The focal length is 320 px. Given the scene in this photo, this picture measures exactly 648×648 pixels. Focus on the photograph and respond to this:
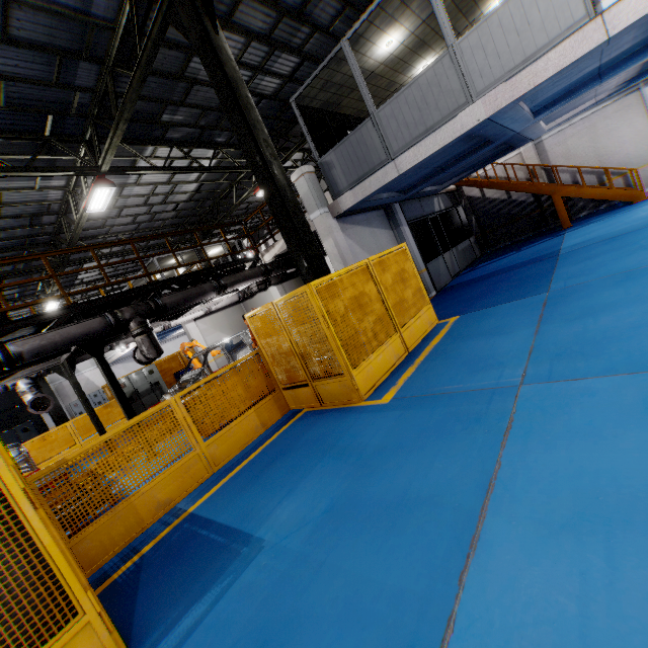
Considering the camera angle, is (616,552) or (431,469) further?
(431,469)

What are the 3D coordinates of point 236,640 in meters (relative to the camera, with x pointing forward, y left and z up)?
(2.40, 0.65, -2.35)

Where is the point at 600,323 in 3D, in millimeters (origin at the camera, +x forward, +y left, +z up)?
(4547, -3886, 7)

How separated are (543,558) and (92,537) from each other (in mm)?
5140

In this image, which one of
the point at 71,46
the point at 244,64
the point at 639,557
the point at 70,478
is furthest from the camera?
the point at 244,64

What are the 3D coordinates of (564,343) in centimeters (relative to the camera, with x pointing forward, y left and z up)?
(446, -331, -27)

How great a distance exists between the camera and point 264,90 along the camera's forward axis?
11.4m

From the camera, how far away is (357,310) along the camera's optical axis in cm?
622

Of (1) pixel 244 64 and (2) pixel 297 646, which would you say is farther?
(1) pixel 244 64

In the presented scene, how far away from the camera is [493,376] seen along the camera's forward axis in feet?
14.7

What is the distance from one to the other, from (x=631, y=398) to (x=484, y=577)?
7.24ft

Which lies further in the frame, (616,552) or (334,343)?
(334,343)

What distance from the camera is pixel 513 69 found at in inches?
241

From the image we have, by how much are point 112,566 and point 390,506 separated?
3.77 m

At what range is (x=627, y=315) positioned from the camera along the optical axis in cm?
444

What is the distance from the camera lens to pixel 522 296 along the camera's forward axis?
291 inches

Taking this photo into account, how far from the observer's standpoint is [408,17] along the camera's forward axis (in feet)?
25.8

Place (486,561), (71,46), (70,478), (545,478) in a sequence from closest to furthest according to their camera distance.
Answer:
(486,561) → (545,478) → (70,478) → (71,46)

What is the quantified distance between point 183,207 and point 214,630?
18.7 meters

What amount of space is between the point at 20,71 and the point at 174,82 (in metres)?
3.51

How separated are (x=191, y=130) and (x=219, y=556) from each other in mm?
13089

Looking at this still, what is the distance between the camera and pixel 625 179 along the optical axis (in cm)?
1403

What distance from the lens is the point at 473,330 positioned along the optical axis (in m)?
6.64
